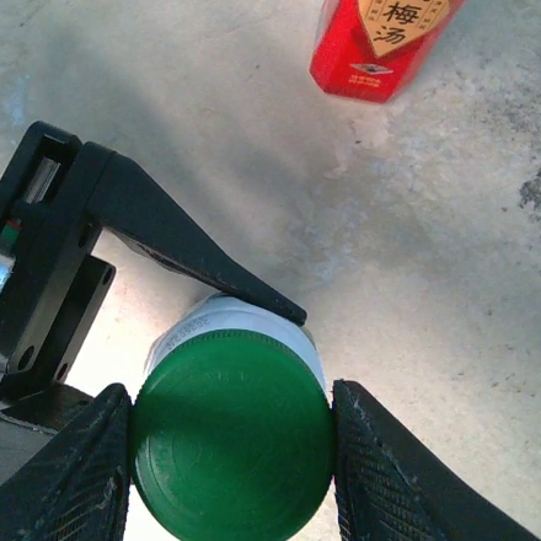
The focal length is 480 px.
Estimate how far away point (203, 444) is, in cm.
8.7
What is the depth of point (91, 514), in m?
0.08
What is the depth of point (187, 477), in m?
0.09
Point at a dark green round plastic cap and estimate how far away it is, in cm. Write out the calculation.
Pixel: (231, 430)
Opposite edges: (130, 435), (332, 435)
Apparent size = 332 − 130 = 202 px
True size ≈ 3.7 cm
Distance = focal length × true size ÷ apparent size = 480 × 3.7 ÷ 202 = 8.8 cm
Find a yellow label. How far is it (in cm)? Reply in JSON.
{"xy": [403, 9], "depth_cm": 21.1}
